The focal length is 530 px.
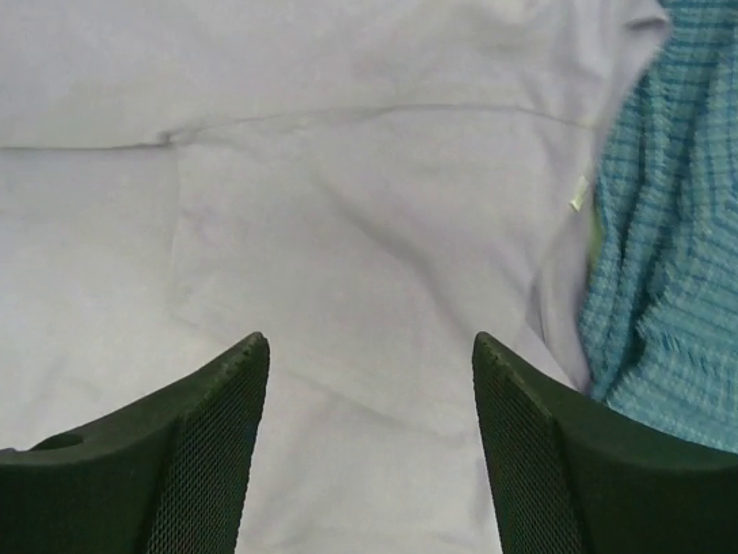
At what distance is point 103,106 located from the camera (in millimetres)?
297

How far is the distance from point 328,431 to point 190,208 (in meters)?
0.15

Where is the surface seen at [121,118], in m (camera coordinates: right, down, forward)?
(-0.138, -0.088, 0.297)

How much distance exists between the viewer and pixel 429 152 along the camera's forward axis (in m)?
0.28

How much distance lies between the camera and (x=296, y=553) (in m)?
0.32

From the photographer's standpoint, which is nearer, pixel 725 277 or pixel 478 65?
pixel 725 277

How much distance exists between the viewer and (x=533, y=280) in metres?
0.29

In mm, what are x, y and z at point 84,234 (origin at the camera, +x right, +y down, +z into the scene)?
(-164, -25, 306)

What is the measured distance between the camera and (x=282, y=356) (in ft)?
1.00

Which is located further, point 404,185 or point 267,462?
point 267,462

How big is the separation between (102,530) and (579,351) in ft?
0.88

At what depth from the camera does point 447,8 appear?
27.6 cm

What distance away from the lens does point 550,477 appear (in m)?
0.08

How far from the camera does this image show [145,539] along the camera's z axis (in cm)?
7.1

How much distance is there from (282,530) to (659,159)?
290mm

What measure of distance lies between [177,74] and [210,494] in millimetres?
258

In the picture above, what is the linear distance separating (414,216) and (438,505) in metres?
0.17

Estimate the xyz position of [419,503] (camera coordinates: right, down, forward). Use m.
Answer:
(0.029, 0.130, 0.307)

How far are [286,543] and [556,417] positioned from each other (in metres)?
0.28

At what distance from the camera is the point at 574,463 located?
0.237 feet

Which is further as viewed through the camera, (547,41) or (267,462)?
(267,462)

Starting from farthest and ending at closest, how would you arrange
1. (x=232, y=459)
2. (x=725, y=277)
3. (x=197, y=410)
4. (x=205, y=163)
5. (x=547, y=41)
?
(x=205, y=163)
(x=547, y=41)
(x=725, y=277)
(x=232, y=459)
(x=197, y=410)

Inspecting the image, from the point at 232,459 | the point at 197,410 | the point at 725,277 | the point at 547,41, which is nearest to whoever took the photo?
the point at 197,410
